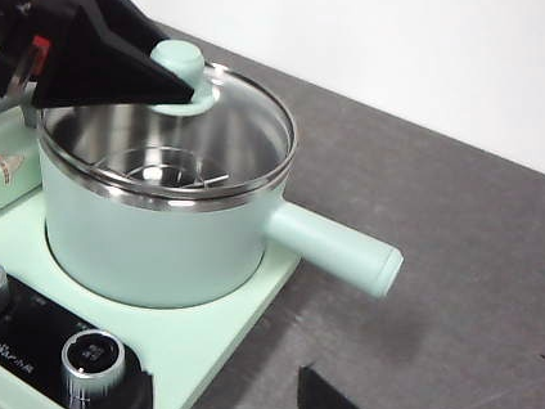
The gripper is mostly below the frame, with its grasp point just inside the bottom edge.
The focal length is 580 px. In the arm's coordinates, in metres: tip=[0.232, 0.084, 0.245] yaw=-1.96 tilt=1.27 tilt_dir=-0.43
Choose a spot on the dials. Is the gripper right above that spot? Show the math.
Dials: at (94, 365)
Where the gripper would land: below the picture
Offset right in the picture ≈ -0.051 m
Offset up in the picture ≈ 0.122 m
Picture right, in the arm's axes = (cos(yaw), sin(yaw)) = (cos(-1.96), sin(-1.96)) = (-0.379, -0.925)
Picture up, in the arm's axes = (-sin(yaw), cos(yaw)) = (0.925, -0.379)
Move = offset right × picture right + offset up × picture up = -0.051 × (-0.379, -0.925) + 0.122 × (0.925, -0.379) = (0.132, 0.001) m
Goal = tip + move = (0.232, 0.084) + (0.132, 0.001) = (0.364, 0.085) m
Length of the move = √(0.132² + 0.001²) = 0.132 m
Lined up (within 0.02 m)? 0.132 ≥ 0.02, so no
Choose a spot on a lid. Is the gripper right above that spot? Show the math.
Lid: at (179, 61)
Where the gripper would land: below the picture
Offset right in the picture ≈ -0.023 m
Offset up in the picture ≈ 0.238 m
Picture right, in the arm's axes = (cos(yaw), sin(yaw)) = (cos(-1.96), sin(-1.96)) = (-0.379, -0.925)
Picture up, in the arm's axes = (-sin(yaw), cos(yaw)) = (0.925, -0.379)
Move = offset right × picture right + offset up × picture up = -0.023 × (-0.379, -0.925) + 0.238 × (0.925, -0.379) = (0.229, -0.069) m
Goal = tip + move = (0.232, 0.084) + (0.229, -0.069) = (0.461, 0.015) m
Length of the move = √(0.229² + (-0.069)²) = 0.239 m
Lined up (within 0.02 m)? 0.239 ≥ 0.02, so no
